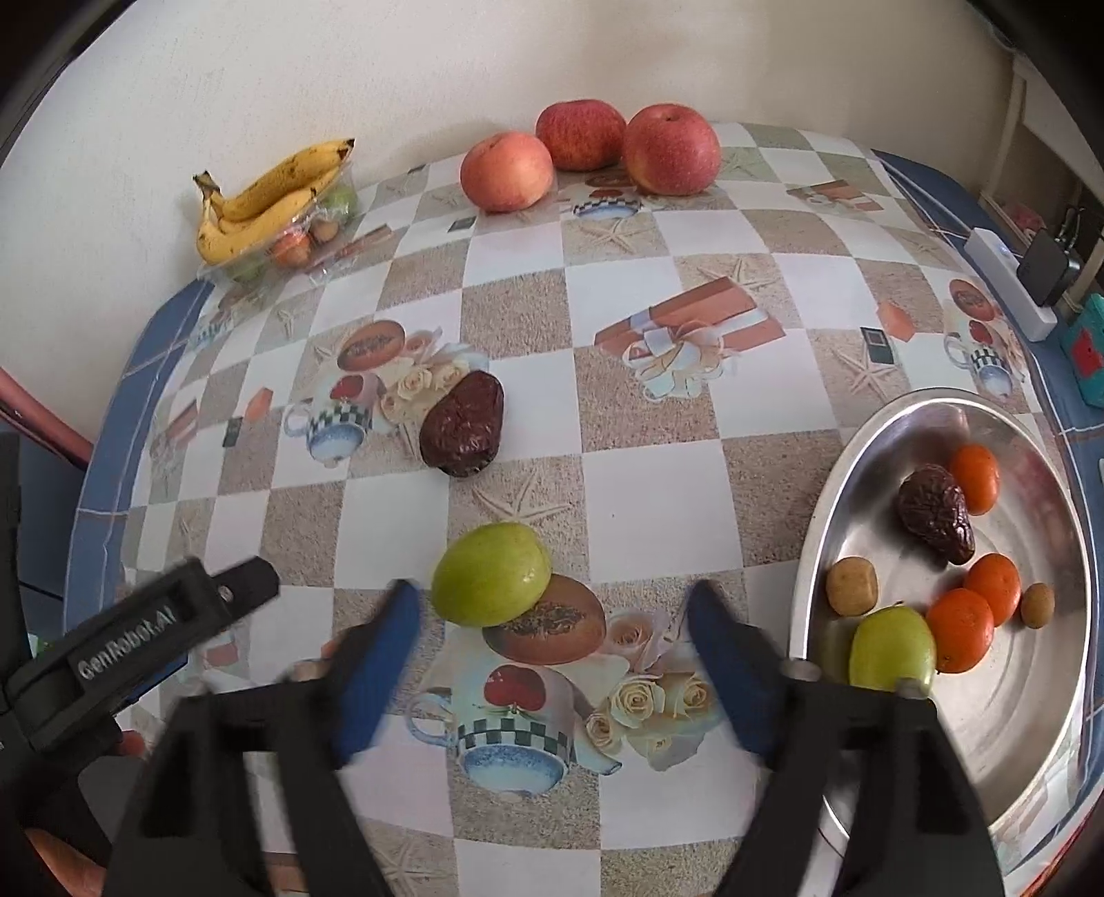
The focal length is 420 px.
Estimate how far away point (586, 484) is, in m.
0.19
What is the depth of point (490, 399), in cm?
19.2
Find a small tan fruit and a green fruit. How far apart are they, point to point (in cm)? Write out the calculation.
Small tan fruit: pixel (853, 580), depth ≈ 13.0 cm
Green fruit: pixel (492, 574), depth ≈ 14.9 cm
Gap across the image ≈ 13.8 cm
Depth gap = 14.9 − 13.0 = 1.9 cm
Distance = √(gap across the image² + depth gap²) = √(13.8² + 1.9²) = 13.9 cm
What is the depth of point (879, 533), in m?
0.15
